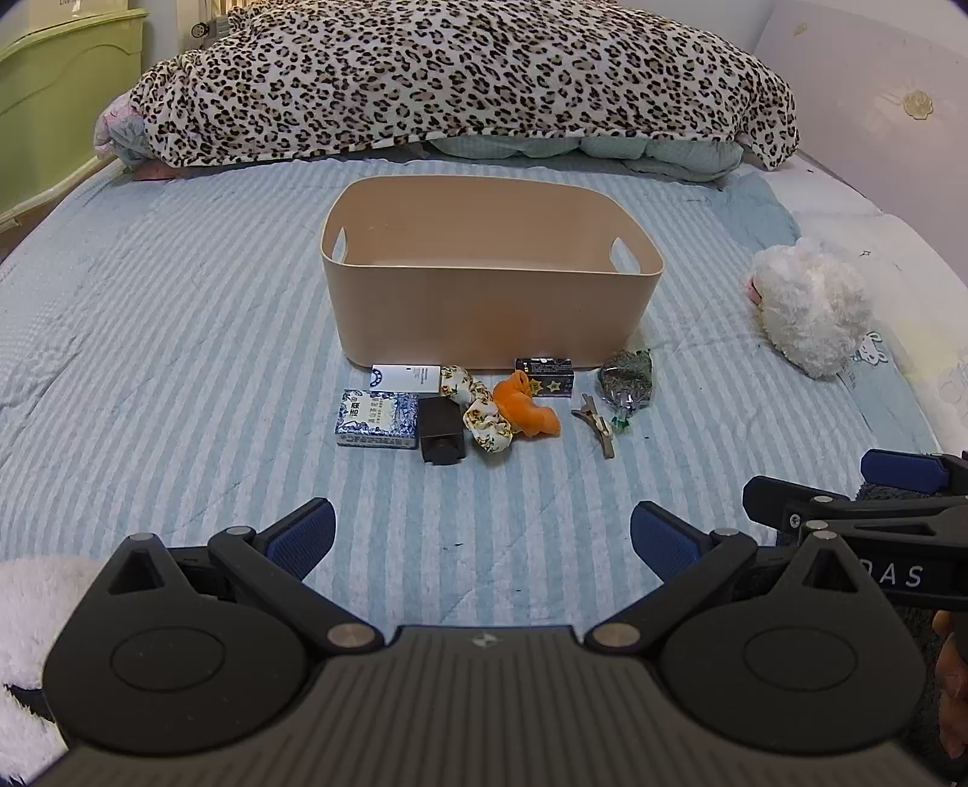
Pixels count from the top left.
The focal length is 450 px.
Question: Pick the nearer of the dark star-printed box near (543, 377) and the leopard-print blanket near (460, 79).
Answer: the dark star-printed box

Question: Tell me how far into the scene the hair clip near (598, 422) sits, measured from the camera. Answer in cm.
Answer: about 36.4 centimetres

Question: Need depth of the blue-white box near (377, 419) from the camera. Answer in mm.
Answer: about 338 millimetres

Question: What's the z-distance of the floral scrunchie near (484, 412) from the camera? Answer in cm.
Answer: about 32.8 centimetres

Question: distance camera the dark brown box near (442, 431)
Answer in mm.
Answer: about 324 millimetres

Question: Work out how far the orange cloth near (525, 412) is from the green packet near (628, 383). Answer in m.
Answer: about 0.109 metres

